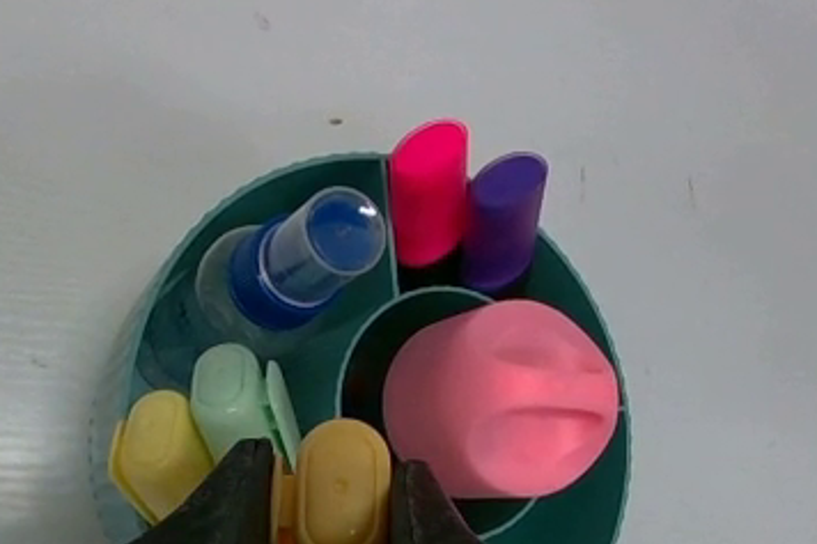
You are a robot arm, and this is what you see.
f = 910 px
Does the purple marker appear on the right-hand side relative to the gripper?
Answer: Yes.
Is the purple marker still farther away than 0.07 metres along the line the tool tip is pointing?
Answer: Yes.
